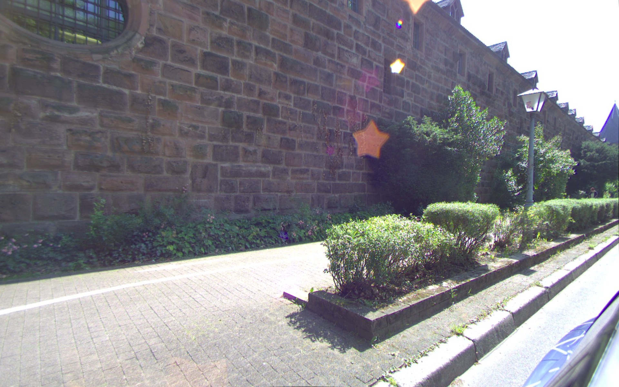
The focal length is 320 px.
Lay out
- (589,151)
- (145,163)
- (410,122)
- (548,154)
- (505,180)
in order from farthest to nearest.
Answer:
(589,151), (548,154), (505,180), (410,122), (145,163)

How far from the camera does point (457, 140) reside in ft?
37.1

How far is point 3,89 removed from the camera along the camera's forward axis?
5.12 m

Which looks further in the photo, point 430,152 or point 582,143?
point 582,143

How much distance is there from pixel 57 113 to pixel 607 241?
1290cm

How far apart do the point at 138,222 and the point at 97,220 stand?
23.5 inches

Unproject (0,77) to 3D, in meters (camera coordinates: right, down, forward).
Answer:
(-4.82, -1.71, 5.07)

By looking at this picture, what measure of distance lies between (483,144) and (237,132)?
9.61 m

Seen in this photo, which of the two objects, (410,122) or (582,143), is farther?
(582,143)

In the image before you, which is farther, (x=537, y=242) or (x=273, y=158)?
(x=273, y=158)

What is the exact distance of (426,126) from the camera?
1130 centimetres

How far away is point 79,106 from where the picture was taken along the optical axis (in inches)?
227

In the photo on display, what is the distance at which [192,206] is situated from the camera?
7.17m

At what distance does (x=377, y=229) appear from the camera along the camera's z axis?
29.8 feet

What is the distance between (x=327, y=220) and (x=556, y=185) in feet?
68.9

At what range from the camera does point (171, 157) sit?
22.5ft

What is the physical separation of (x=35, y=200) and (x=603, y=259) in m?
11.3

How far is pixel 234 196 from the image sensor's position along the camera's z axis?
7.89m

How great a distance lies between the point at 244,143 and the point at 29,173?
417cm

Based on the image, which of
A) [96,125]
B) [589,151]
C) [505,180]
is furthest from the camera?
[589,151]

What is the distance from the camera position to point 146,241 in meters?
5.65

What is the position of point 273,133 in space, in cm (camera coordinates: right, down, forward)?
(-85, -146, 862)

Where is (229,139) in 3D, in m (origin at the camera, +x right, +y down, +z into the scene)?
(-1.84, -1.18, 7.72)
